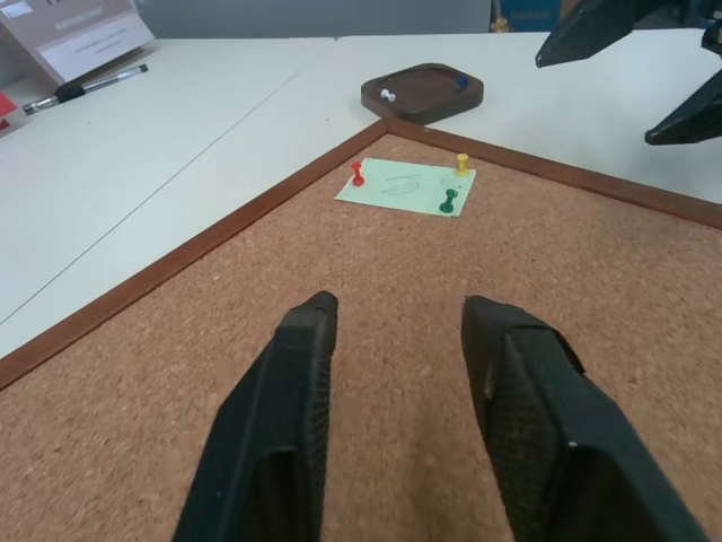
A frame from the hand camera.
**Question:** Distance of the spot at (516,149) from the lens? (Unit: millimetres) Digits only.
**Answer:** 308

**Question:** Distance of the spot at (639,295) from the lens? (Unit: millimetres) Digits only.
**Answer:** 191

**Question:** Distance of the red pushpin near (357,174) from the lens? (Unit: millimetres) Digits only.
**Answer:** 278

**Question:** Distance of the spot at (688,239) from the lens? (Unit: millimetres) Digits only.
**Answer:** 213

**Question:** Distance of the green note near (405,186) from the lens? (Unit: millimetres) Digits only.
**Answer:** 274

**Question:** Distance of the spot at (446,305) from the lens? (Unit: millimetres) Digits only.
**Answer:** 200

